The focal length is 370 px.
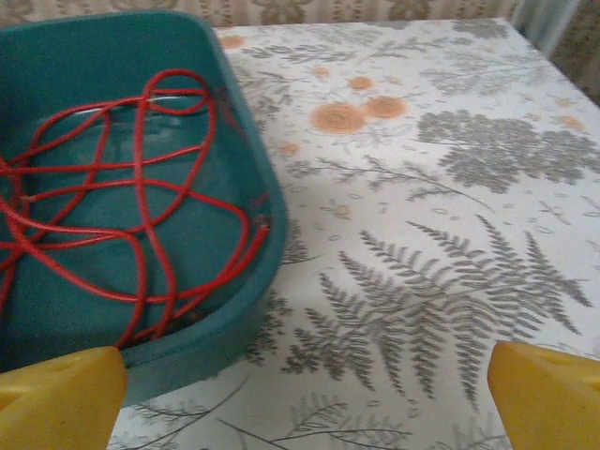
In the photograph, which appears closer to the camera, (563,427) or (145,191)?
(563,427)

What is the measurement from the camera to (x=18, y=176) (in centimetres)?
22.0

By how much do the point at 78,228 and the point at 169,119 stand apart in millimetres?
108

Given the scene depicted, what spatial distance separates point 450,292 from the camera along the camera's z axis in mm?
186

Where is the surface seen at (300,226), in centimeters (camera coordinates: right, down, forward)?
(-0.1, 0.1, 21.2)

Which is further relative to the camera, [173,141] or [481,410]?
[173,141]

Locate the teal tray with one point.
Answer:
(253, 271)

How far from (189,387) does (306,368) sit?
5.1 cm

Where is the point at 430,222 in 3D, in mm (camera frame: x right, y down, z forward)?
(75, -1, 215)

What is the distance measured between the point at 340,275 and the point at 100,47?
0.715 ft

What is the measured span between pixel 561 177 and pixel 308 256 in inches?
7.06

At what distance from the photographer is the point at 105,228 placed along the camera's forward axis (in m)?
0.205

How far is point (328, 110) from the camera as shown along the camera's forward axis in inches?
11.24

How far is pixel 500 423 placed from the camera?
0.148 m

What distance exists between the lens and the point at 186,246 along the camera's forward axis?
0.647 feet

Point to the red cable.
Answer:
(141,187)

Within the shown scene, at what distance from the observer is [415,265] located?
196 mm

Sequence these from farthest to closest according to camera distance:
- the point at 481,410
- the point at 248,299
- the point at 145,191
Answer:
the point at 145,191
the point at 481,410
the point at 248,299

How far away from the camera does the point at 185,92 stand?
264mm
